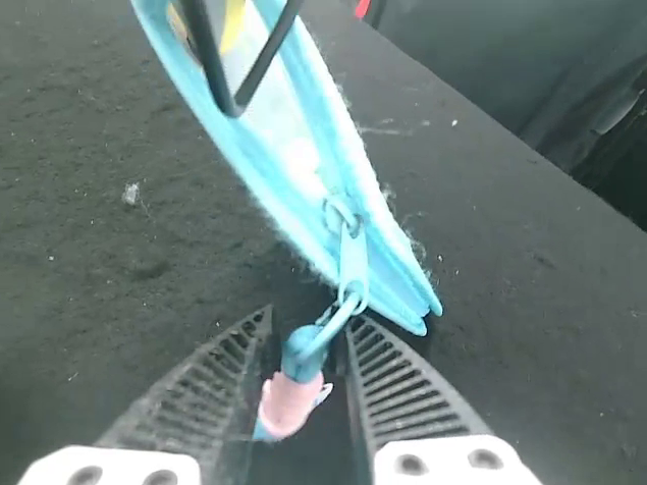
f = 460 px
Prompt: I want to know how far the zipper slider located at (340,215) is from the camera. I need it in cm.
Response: 17.0 cm

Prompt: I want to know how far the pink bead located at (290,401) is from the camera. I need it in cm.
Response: 14.3 cm

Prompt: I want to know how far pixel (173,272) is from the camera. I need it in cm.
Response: 26.2 cm

